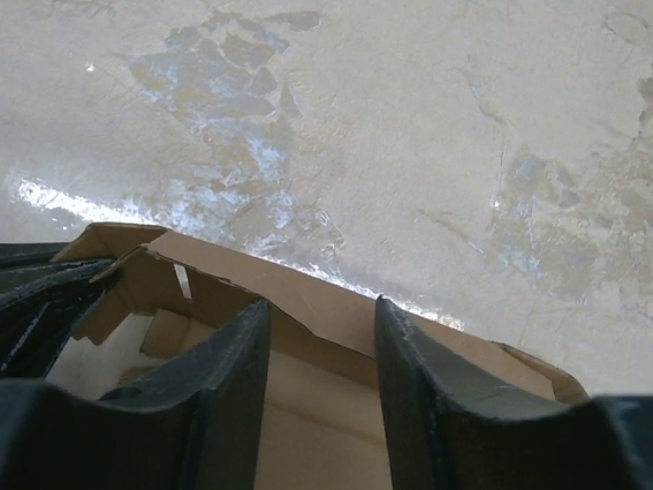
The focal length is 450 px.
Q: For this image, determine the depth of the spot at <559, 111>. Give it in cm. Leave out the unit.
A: 29.2
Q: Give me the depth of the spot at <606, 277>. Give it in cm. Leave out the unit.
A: 27.4
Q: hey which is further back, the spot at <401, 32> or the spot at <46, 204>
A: spot at <401, 32>
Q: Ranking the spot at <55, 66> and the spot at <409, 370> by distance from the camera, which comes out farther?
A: spot at <55, 66>
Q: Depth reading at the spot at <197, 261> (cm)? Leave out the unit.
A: 15.7
